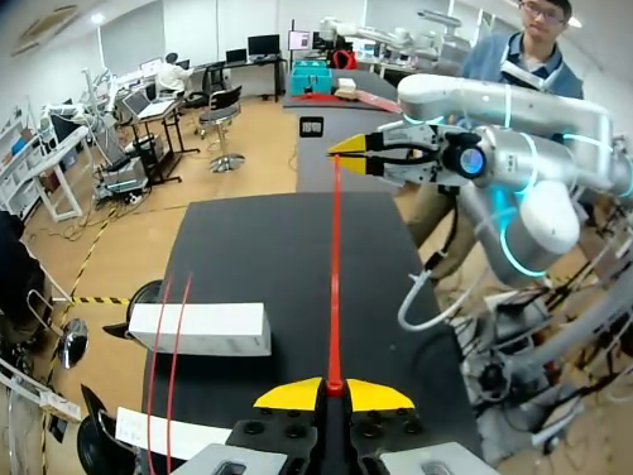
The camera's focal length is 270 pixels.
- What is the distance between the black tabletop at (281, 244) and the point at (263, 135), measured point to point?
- 2743 millimeters
